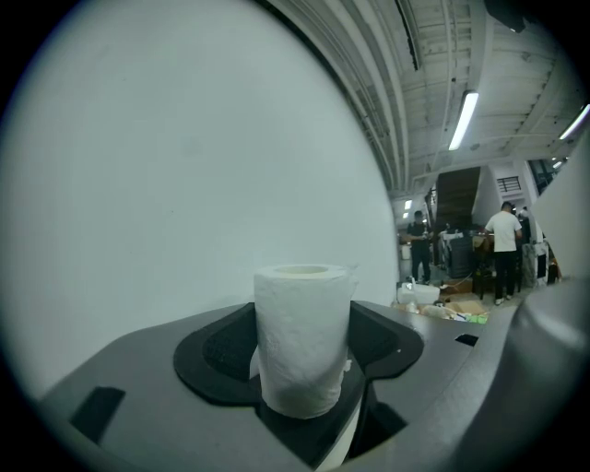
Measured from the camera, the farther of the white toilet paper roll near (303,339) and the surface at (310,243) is the surface at (310,243).
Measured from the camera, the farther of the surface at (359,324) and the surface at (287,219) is the surface at (287,219).
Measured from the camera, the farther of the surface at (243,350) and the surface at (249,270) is the surface at (249,270).
